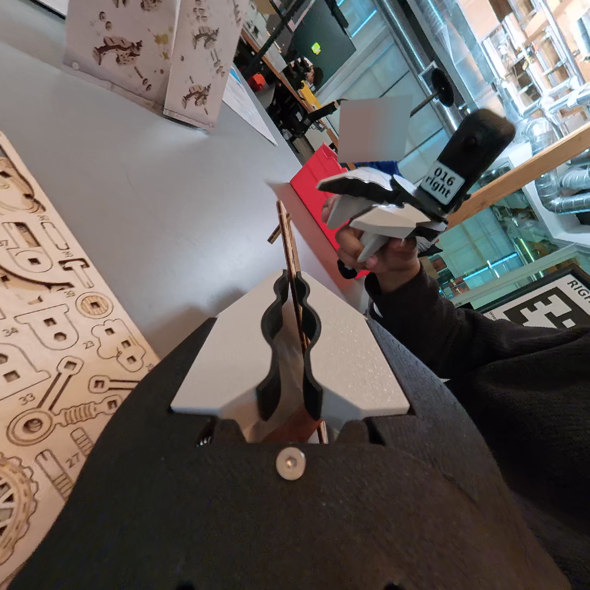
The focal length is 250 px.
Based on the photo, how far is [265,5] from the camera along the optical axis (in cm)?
209.1

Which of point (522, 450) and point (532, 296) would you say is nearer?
point (522, 450)

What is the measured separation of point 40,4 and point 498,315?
3.613ft

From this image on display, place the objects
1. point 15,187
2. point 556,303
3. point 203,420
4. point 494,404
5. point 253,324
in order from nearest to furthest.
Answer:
point 203,420 < point 253,324 < point 15,187 < point 494,404 < point 556,303

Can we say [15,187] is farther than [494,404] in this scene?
No

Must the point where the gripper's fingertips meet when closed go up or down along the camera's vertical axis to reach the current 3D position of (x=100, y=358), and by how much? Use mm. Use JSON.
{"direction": "down", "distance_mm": 42}

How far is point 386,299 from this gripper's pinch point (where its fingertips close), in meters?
0.255

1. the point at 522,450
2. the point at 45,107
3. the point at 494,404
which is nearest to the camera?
the point at 45,107

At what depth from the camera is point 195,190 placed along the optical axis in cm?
24.8

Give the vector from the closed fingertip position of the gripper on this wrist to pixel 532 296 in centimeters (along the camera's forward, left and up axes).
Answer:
(61.3, -73.4, -2.0)

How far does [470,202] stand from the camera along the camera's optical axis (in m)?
2.534

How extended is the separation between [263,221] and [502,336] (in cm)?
40.3

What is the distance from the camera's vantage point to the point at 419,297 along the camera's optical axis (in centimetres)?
36.1

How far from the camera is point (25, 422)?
82 mm

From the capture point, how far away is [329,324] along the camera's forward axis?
0.093 metres

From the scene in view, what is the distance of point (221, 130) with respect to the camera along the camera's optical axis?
15.16 inches

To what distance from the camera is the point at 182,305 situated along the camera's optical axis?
0.549 ft

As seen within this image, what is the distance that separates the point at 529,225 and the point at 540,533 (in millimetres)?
6006

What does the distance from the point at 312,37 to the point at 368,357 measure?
6599mm

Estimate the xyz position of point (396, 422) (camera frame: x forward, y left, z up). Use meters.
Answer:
(0.062, -0.025, -0.032)

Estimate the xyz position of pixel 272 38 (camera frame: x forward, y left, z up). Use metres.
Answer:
(1.070, 0.099, 1.109)

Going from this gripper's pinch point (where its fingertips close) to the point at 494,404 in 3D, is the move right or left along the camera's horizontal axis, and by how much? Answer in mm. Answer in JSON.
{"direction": "right", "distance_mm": 239}

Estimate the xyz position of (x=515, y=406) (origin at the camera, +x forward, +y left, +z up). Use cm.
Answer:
(27.8, -24.8, -12.5)

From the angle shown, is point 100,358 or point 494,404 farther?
point 494,404

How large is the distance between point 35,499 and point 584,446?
37.3cm

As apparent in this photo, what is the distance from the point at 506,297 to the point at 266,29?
370.5cm

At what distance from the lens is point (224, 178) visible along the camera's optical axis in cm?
31.2
